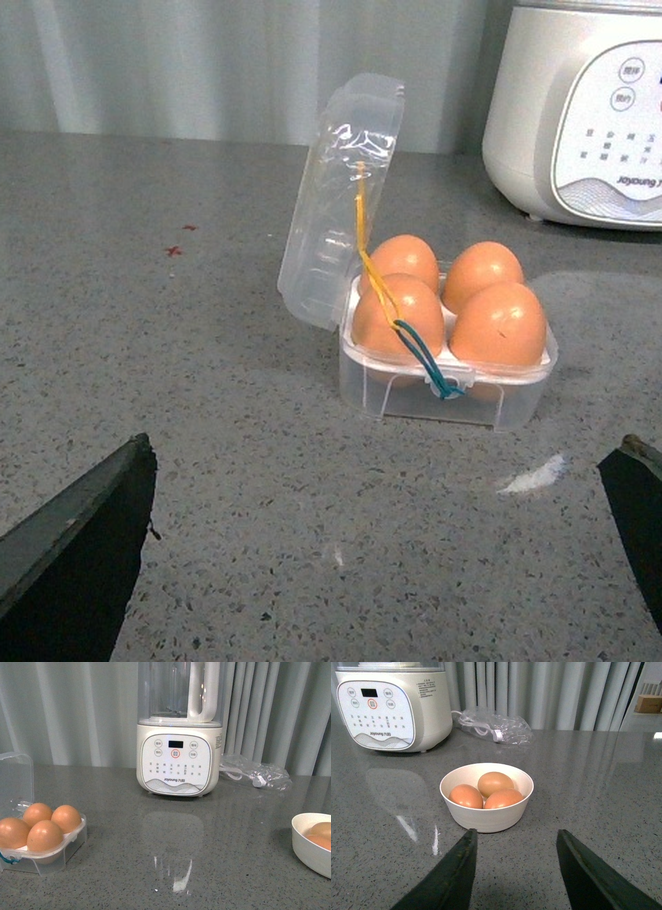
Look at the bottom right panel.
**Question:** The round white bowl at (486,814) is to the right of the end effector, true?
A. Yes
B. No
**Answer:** B

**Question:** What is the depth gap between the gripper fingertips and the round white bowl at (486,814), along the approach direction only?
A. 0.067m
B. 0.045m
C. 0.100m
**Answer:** C

